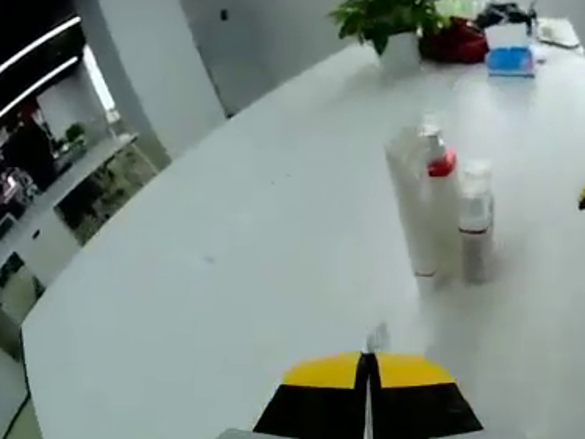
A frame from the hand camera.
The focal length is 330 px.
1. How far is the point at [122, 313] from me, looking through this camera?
about 52.5 cm
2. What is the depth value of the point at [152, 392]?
about 36.7 cm
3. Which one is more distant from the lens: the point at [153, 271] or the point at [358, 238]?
the point at [153, 271]
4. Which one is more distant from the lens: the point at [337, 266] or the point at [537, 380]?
the point at [337, 266]
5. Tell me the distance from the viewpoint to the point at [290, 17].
about 241.5 cm
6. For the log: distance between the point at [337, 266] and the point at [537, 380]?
about 27.1 cm
